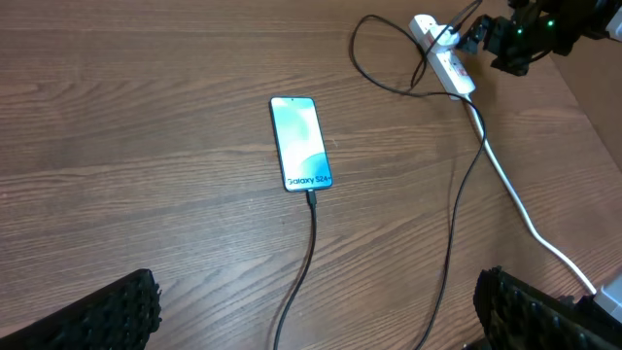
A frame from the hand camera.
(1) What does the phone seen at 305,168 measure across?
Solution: That'd be about 7.5 centimetres.
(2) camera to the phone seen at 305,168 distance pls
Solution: The depth is 47.6 centimetres.
